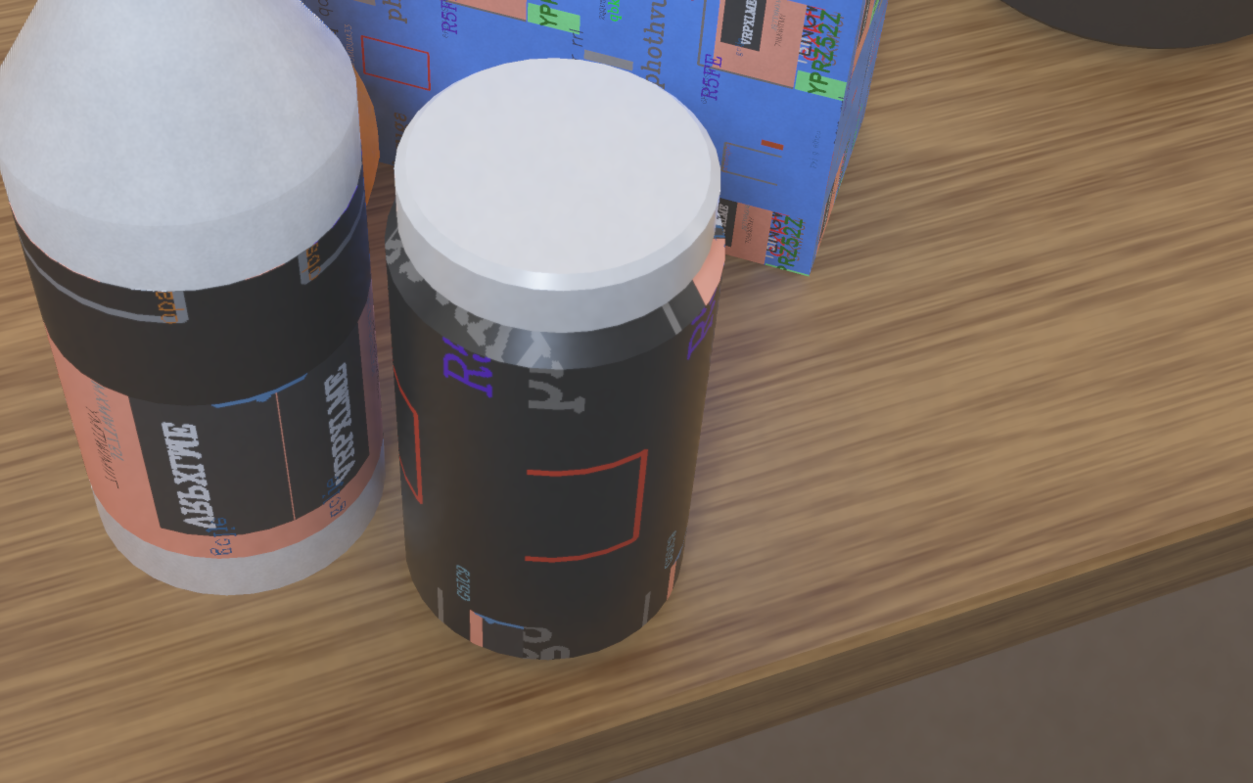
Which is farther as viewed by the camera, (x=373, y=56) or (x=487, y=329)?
(x=373, y=56)

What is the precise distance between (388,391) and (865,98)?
15.9 cm

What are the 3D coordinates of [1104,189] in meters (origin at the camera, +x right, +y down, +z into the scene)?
(0.132, -0.056, 0.519)

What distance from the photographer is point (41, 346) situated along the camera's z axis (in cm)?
46.4

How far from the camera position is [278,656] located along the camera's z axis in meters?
0.413

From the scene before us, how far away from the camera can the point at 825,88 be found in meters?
0.442

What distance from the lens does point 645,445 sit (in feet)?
1.177

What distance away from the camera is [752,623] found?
42.5cm

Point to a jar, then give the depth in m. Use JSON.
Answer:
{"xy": [551, 349], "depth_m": 0.331}

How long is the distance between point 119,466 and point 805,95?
0.588 ft

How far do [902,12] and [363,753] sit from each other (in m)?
0.285

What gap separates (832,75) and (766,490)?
9.9 cm

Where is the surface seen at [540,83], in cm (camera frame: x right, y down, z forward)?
(-1.6, -5.7, 34.8)

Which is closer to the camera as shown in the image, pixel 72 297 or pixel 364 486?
pixel 72 297

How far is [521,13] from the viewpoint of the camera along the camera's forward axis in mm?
453

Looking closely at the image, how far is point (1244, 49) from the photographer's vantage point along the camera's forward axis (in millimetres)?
559

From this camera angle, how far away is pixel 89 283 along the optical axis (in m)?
0.344

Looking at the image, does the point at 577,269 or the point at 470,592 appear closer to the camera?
the point at 577,269
